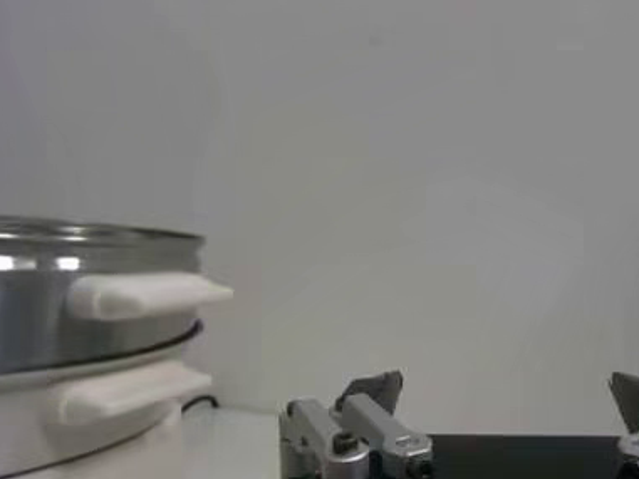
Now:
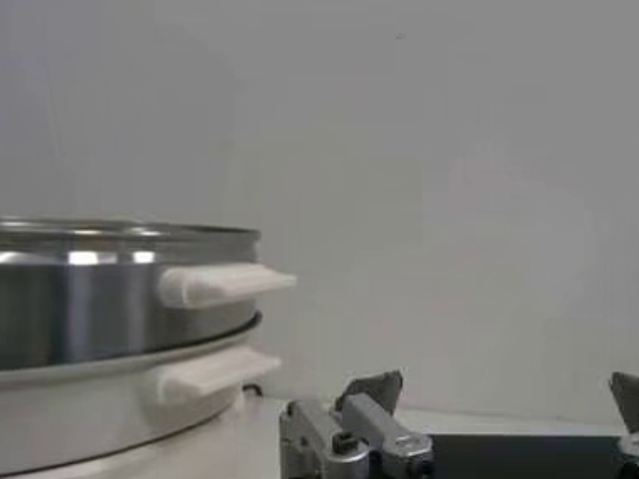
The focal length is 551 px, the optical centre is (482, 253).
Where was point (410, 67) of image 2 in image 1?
[388, 75]
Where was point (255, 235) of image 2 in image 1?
[200, 241]
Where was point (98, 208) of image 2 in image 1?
[64, 205]
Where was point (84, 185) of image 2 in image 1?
[52, 181]
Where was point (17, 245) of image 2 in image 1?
out of view
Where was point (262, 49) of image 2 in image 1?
[239, 50]
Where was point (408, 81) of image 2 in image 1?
[385, 89]
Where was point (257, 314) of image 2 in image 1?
[197, 324]
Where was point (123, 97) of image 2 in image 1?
[96, 94]
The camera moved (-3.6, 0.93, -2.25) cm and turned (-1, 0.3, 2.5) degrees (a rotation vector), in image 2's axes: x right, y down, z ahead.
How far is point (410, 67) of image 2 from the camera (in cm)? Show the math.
Match in image 1: (388, 75)
Lens distortion: small
Without the rotation = (388, 75) rotated by (1, -0.3, -2.5) degrees = (377, 69)
Disparity in x = 377 - 410 = -33 px
Pixels from centre = 377 - 482 = -105 px
Depth = (focal length · move right - pixels from centre · move ahead) / disparity = (551 · (-3.6) - (-105) · (-2.25)) / (-33) = (-1983.6 - 236.25) / (-33) = -2219.85 / (-33) = 67.3 cm
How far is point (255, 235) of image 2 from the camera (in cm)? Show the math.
Match in image 1: (200, 241)
Lens distortion: small
Without the rotation = (200, 241) rotated by (1, -0.3, -2.5) degrees = (196, 244)
Disparity in x = 196 - 255 = -59 px
Pixels from centre = 196 - 482 = -286 px
Depth = (focal length · move right - pixels from centre · move ahead) / disparity = (551 · (-3.6) - (-286) · (-2.25)) / (-59) = (-1983.6 - 643.5) / (-59) = -2627.1 / (-59) = 44.5 cm
